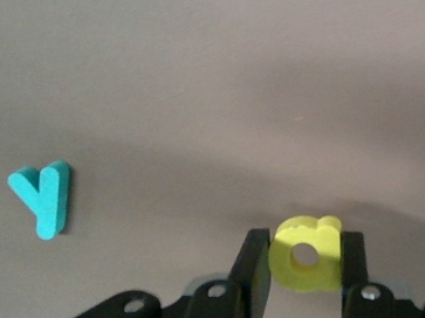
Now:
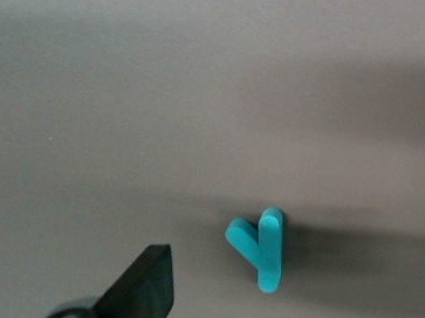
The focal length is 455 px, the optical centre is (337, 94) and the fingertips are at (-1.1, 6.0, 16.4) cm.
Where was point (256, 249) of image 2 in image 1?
[36, 196]
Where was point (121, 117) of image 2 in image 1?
out of view
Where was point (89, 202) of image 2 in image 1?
out of view
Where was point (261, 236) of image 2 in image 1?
[42, 185]
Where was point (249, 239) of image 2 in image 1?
[30, 186]
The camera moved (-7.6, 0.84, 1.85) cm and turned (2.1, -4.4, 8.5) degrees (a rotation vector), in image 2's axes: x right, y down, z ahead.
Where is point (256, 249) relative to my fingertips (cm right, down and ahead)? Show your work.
In image 1: (36, 196)
Lens distortion: small
Without the rotation = (36, 196) rotated by (-2.1, 4.4, -8.5) degrees = (100, 248)
Shift in x = 100 − 256 = -156 px
Pixels from centre = 100 − 337 = -237 px
Depth = (focal length × move right − pixels from centre × move ahead) / shift = (455 × (-7.6) − (-237) × 1.85) / (-156) = (-3458 − (-438.45)) / (-156) = -3019.55 / (-156) = 19.4 cm
Right of the camera = (x − centre x) × depth / focal length = (256 − 337) × 19.4 / 455 = -3.5 cm
Down from the camera = (y − centre y) × depth / focal length = (249 − 94) × 19.4 / 455 = 6.6 cm
From the fingertips = (right, down, depth) − fingertips = (-3.5, 6.6, 19.4) − (-1.1, 6.0, 16.4) = (-2.4, 0.6, 3.0) cm
Between the fingers? no
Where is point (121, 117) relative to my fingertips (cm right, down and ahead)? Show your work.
In image 1: out of view, so can't triangulate
Depth by eye ≈ 18.8 cm
Right of the camera = (x − centre x) × depth / focal length = (121 − 337) × 18.8 / 455 = -8.9 cm
Down from the camera = (y − centre y) × depth / focal length = (117 − 94) × 18.8 / 455 = 1.0 cm
From the fingertips = (right, down, depth) − fingertips = (-8.9, 1.0, 18.8) − (-1.1, 6.0, 16.4) = (-7.8, -5.0, 2.4) cm
Between the fingers? no
